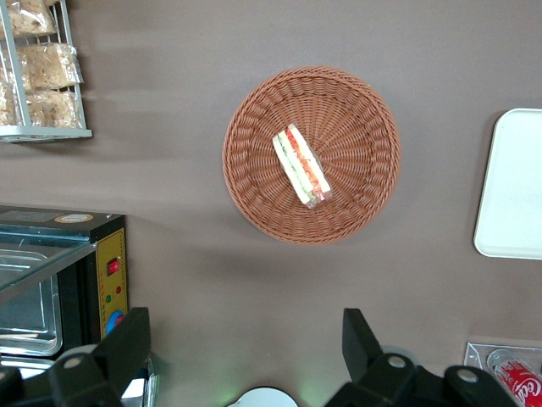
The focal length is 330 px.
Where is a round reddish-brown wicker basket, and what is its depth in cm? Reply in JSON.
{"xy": [356, 143], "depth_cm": 57.6}
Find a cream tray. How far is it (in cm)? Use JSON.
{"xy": [517, 186], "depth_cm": 58.7}
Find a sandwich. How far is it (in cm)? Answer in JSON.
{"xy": [300, 165], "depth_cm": 51.0}
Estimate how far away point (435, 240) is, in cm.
61.8
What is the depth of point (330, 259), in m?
0.638
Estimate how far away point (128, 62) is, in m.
0.584
